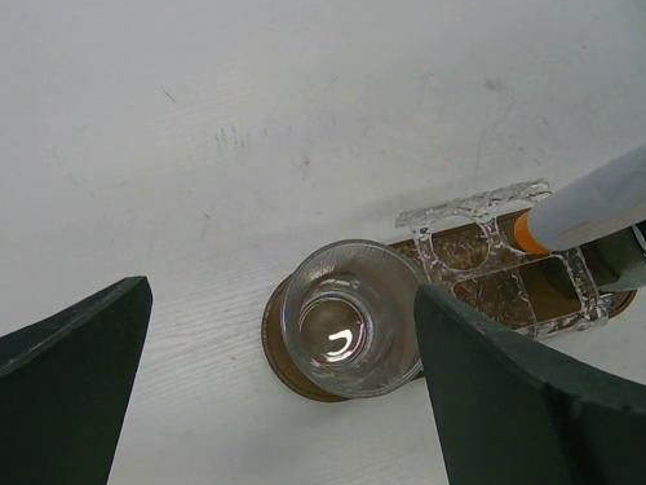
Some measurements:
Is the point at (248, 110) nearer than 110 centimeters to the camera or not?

yes

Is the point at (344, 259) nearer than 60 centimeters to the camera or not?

yes

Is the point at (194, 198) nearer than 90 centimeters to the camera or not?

yes

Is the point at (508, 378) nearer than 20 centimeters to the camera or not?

yes

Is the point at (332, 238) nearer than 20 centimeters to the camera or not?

no

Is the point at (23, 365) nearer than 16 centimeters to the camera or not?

yes

